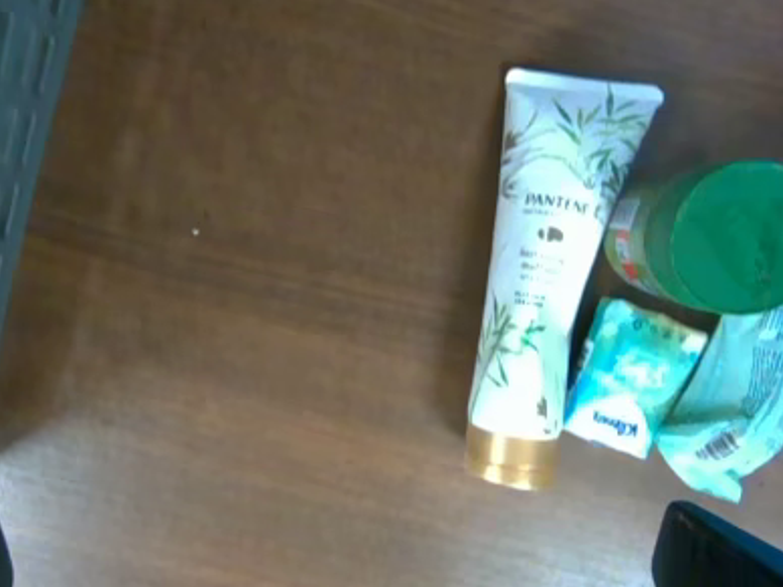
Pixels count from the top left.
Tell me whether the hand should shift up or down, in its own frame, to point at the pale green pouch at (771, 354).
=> down
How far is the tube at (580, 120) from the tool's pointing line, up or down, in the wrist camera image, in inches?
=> 0.6 inches up
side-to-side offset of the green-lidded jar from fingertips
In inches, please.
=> 6.3 inches right
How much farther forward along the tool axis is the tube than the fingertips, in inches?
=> approx. 10.4 inches
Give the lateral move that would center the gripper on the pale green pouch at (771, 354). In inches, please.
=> 8.7 inches right
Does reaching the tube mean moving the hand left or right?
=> right
